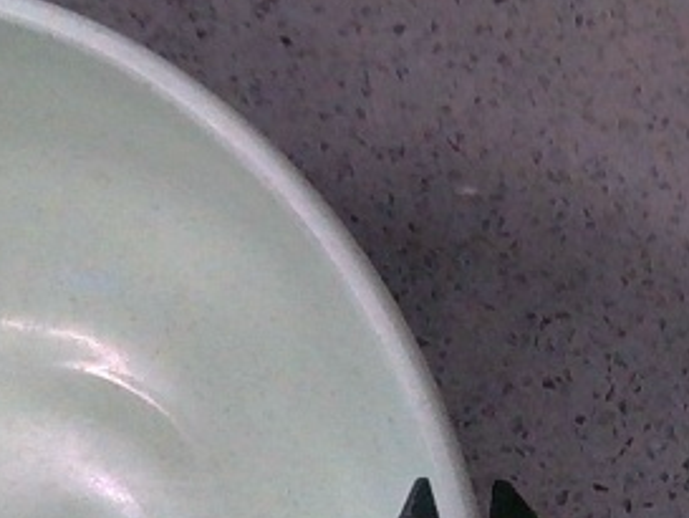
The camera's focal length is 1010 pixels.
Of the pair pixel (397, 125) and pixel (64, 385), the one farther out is pixel (397, 125).
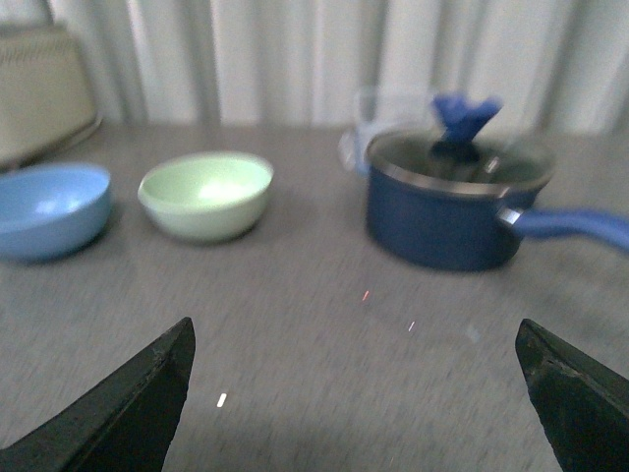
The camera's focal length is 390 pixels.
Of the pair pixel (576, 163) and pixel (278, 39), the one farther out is pixel (278, 39).
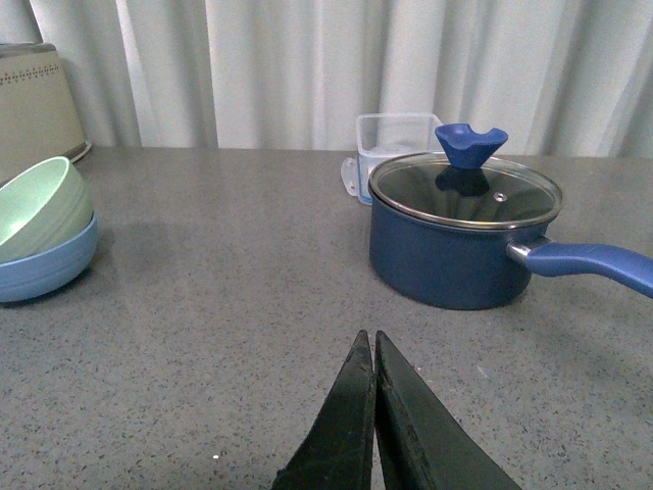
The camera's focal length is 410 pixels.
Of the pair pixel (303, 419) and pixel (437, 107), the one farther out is pixel (437, 107).
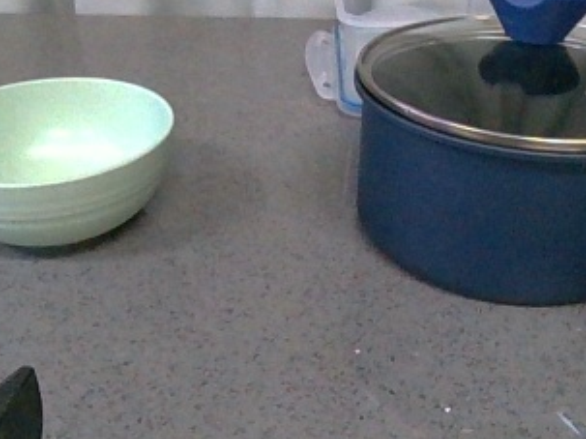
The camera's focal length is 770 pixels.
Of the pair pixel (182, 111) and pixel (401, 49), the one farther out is pixel (182, 111).
